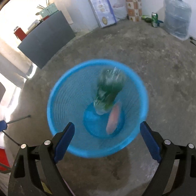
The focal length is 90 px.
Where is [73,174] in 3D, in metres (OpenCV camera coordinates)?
(-0.145, 0.406, 0.365)

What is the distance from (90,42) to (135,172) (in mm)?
991

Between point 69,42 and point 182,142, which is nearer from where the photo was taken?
point 182,142

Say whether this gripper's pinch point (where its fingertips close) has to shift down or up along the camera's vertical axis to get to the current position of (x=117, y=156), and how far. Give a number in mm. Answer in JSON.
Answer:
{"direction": "down", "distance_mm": 215}

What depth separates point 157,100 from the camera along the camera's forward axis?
0.374 m

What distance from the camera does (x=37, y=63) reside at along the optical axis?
2.599 feet

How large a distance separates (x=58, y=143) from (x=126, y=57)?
0.599m

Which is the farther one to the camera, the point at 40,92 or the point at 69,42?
the point at 69,42

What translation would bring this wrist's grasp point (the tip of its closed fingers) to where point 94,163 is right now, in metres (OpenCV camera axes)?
(-0.042, 0.269, 0.234)

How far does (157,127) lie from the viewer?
0.329 meters

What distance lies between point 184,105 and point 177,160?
0.277 m

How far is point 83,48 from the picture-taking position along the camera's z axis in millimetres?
741

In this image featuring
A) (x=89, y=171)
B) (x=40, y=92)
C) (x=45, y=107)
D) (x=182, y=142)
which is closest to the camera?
(x=182, y=142)

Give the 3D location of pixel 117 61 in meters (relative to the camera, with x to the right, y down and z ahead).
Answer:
(0.122, -0.234, 0.548)

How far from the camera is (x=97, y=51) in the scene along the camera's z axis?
65.9cm

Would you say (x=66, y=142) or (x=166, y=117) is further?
(x=166, y=117)

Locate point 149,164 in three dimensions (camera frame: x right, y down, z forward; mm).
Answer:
(214, 286, 277)

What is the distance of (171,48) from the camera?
18.01 inches

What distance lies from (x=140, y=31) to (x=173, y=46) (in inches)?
12.86

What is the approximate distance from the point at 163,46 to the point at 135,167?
0.776 m

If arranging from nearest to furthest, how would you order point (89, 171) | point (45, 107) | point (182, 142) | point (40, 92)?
point (182, 142), point (89, 171), point (45, 107), point (40, 92)

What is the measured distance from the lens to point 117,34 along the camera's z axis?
2.282 feet

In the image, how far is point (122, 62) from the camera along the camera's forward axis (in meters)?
0.529

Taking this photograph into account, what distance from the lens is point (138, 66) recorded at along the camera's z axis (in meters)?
0.482

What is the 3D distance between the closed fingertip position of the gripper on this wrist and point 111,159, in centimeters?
32.0

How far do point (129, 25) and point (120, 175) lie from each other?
1.206 metres

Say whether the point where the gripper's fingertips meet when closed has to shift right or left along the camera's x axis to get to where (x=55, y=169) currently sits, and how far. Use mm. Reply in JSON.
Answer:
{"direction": "left", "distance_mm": 46}
